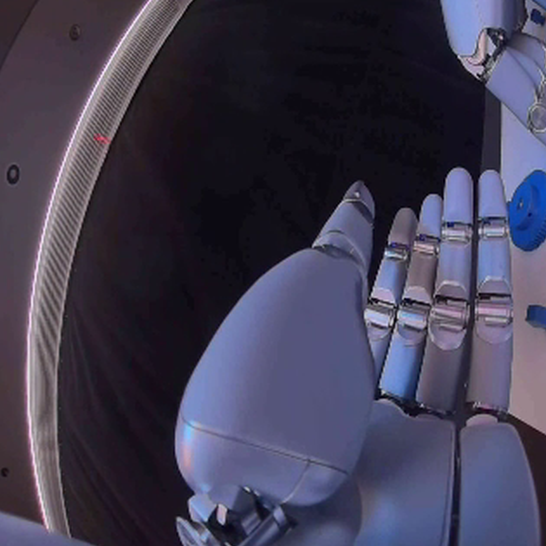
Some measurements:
Operator: Give me the range from the camera to the surface at 212,305. [m] Leave out the unit.
Robot: 0.662
Operator: Estimate how far from the lens the surface at 141,344 is. [m] Leave out the unit.
Robot: 0.738
Operator: From the camera, how far is the surface at 127,269? [m] Leave out the unit.
Robot: 0.787
Operator: Quick sanity check: the surface at 240,267 more than 0.3 meters out from the camera? Answer yes or no.
Robot: Yes
